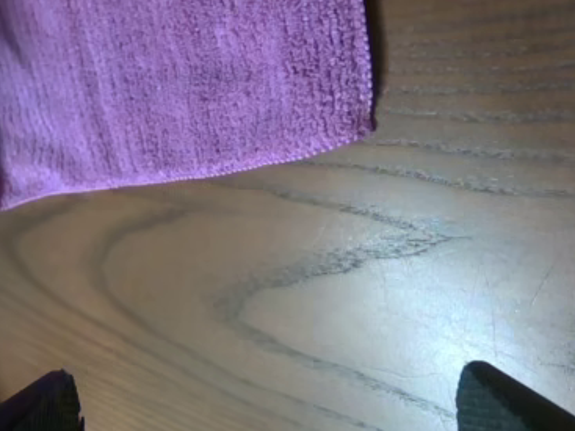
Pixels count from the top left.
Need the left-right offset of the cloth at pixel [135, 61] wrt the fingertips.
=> Left 5.3 centimetres
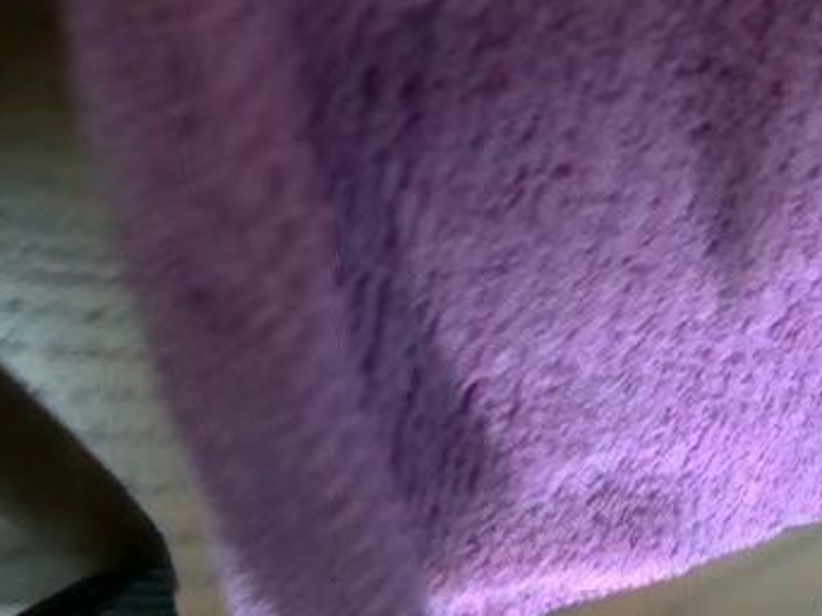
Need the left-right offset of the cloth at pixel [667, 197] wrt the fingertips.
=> Right 2.3 centimetres
